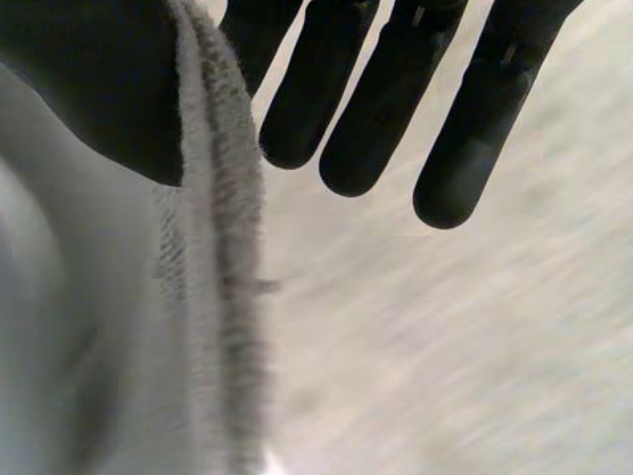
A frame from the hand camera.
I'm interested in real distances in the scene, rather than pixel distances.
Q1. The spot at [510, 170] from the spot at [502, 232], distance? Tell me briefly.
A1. I get 6.5 cm.

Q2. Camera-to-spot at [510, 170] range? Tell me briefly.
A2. 54.3 cm from the camera.

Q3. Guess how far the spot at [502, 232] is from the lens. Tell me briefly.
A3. Its depth is about 53.6 cm.

